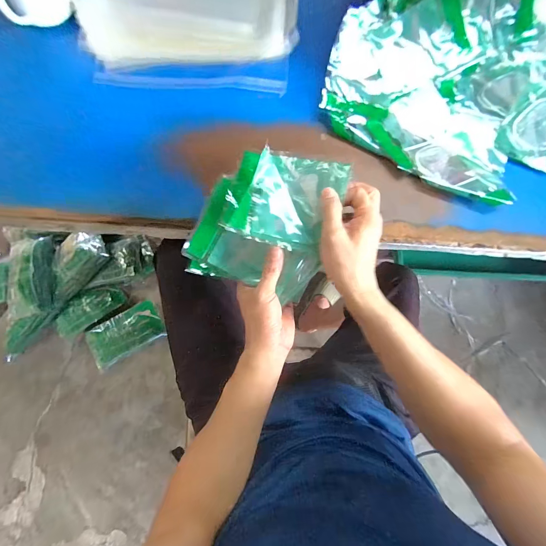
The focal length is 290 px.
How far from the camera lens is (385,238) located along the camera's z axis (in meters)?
0.43

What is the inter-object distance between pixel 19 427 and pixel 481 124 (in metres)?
1.58

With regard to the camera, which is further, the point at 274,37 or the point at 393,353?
the point at 274,37

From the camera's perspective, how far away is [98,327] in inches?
40.41

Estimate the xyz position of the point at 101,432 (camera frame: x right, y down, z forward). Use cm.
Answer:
(-63.2, 58.6, 105.0)

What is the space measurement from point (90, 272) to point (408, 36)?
3.527 feet

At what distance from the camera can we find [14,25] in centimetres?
43.9

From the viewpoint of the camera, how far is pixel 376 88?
1.496 ft

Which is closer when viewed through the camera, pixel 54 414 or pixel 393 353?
pixel 393 353

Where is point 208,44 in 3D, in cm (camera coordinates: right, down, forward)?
(-10.9, -38.7, 48.2)

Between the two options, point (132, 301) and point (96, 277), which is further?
point (132, 301)

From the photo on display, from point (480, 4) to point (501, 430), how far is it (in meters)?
0.58

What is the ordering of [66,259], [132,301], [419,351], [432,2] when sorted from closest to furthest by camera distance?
[419,351]
[432,2]
[66,259]
[132,301]

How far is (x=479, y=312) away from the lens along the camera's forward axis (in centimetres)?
112.8

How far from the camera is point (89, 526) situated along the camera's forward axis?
3.209ft

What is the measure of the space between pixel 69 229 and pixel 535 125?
28.59 inches

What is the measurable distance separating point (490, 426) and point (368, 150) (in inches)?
15.28

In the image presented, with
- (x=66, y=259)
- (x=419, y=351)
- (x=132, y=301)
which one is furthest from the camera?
(x=132, y=301)

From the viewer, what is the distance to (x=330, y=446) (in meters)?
0.38

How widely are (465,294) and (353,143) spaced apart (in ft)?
3.25

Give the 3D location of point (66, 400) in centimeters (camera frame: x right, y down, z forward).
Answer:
(-77.0, 47.4, 106.5)

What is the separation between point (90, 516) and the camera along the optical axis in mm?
990

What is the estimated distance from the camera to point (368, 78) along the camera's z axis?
17.81 inches
